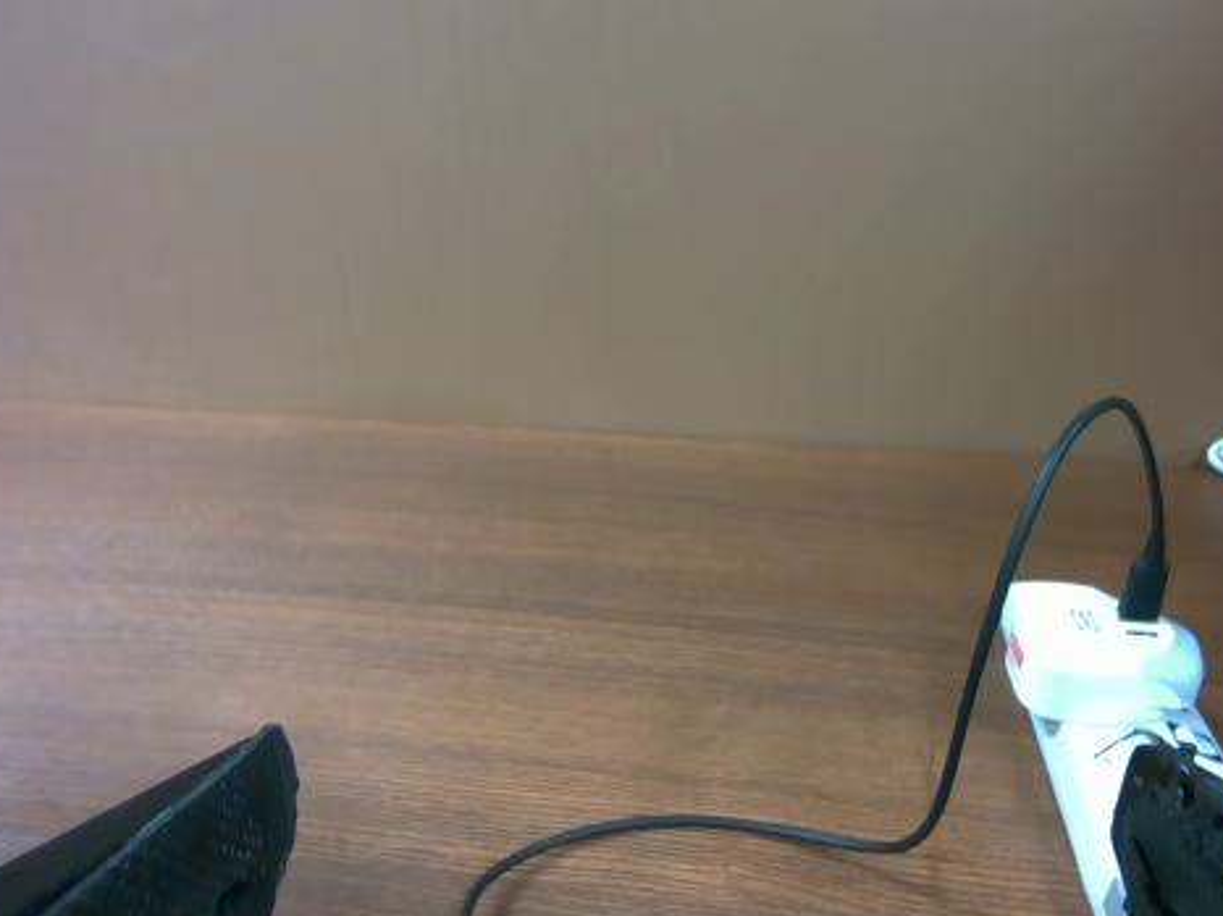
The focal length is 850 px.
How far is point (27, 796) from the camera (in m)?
0.323
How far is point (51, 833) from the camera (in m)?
0.308
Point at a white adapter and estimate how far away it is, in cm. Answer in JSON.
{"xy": [1103, 670], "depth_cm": 32.7}
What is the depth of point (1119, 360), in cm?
60.0
